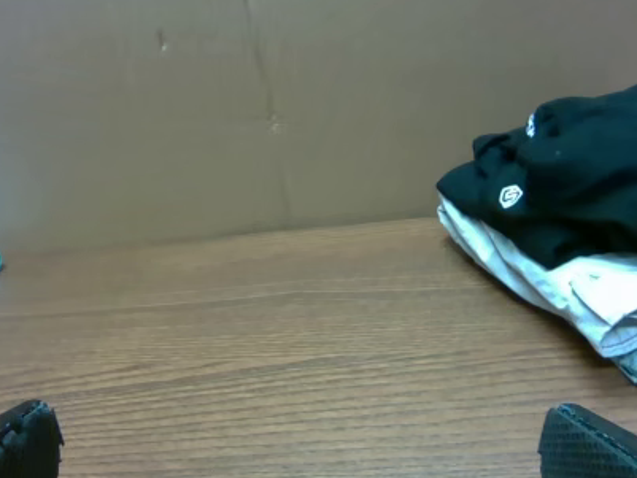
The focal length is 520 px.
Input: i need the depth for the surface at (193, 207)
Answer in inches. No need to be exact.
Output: around 25 in
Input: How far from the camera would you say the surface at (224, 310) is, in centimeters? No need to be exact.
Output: around 50 cm
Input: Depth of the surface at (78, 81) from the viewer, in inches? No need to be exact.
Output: around 23 in
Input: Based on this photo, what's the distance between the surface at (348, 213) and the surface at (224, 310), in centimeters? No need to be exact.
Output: around 22 cm
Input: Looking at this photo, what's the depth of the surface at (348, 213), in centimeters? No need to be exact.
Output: around 64 cm
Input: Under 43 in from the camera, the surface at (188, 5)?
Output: yes
